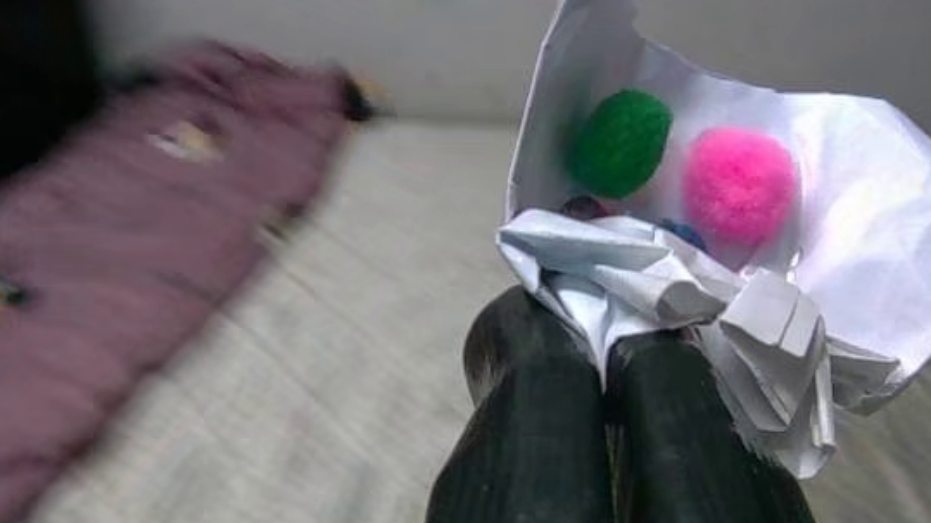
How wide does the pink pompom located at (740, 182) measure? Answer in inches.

0.8 inches

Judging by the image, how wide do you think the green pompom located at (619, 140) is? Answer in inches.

0.6 inches

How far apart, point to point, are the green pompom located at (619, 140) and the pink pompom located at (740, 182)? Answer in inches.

1.0 inches

